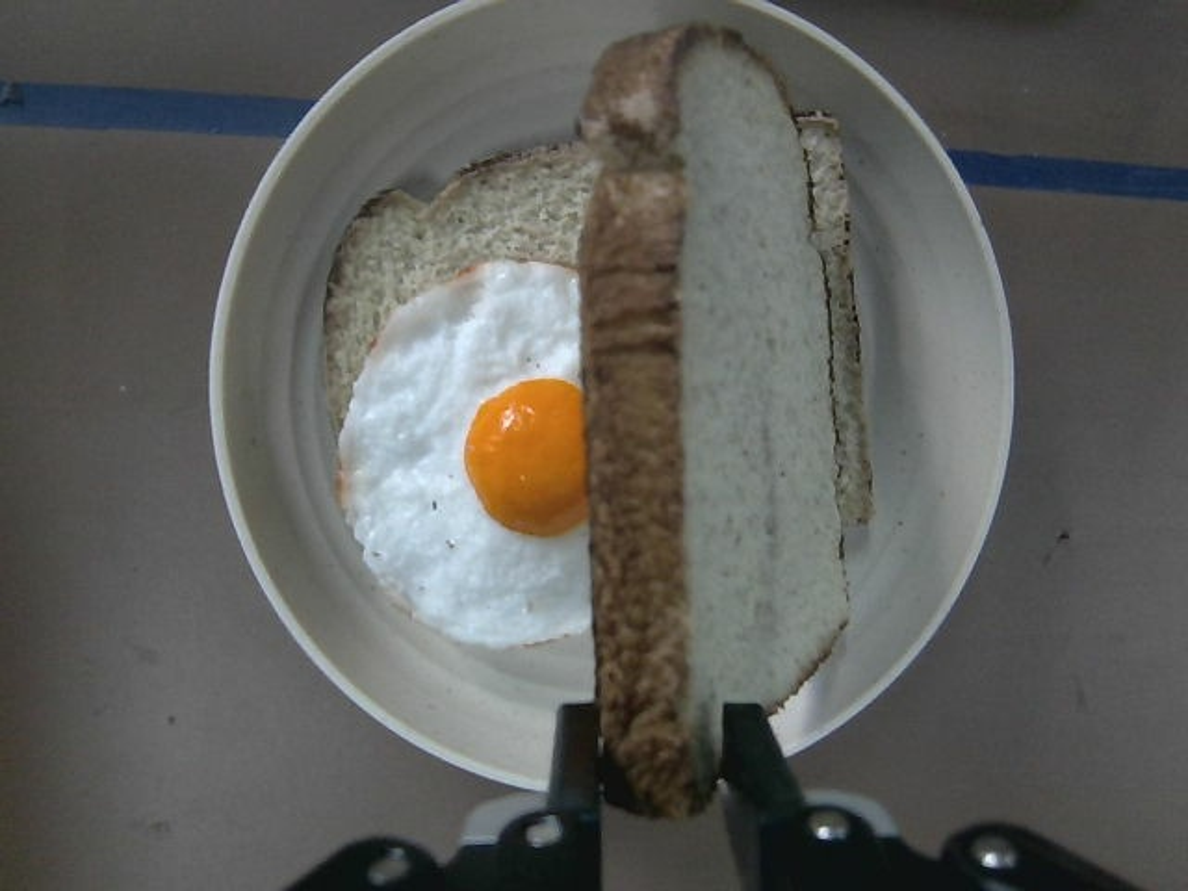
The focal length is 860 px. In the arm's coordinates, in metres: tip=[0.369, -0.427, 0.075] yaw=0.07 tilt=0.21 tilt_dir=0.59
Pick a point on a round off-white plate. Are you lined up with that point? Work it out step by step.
Round off-white plate: pixel (485, 78)
Going straight down, the gripper lands at: (661, 756)
Offset right in the image ≈ -0.027 m
Offset up in the image ≈ 0.145 m
Image right, in the arm's axes = (cos(yaw), sin(yaw)) = (cos(0.07), sin(0.07)) = (0.998, 0.070)
Image up, in the arm's axes = (-sin(yaw), cos(yaw)) = (-0.070, 0.998)
Move = offset right × image right + offset up × image up = -0.027 × (0.998, 0.070) + 0.145 × (-0.070, 0.998) = (-0.037, 0.143) m
New position = tip + move = (0.369, -0.427) + (-0.037, 0.143) = (0.332, -0.284) m
Distance to move = √((-0.037)² + 0.143²) = 0.148 m
Lined up (within 0.02 m)? 0.148 ≥ 0.02, so no
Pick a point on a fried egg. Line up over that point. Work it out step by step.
Fried egg: pixel (464, 431)
Going straight down, the gripper lands at: (661, 756)
Offset right in the image ≈ -0.034 m
Offset up in the image ≈ 0.062 m
Image right, in the arm's axes = (cos(yaw), sin(yaw)) = (cos(0.07), sin(0.07)) = (0.998, 0.070)
Image up, in the arm's axes = (-sin(yaw), cos(yaw)) = (-0.070, 0.998)
Move = offset right × image right + offset up × image up = -0.034 × (0.998, 0.070) + 0.062 × (-0.070, 0.998) = (-0.038, 0.059) m
New position = tip + move = (0.369, -0.427) + (-0.038, 0.059) = (0.331, -0.368) m
Distance to move = √((-0.038)² + 0.059²) = 0.070 m
Already lined up (within 0.02 m)? 0.070 ≥ 0.02, so no
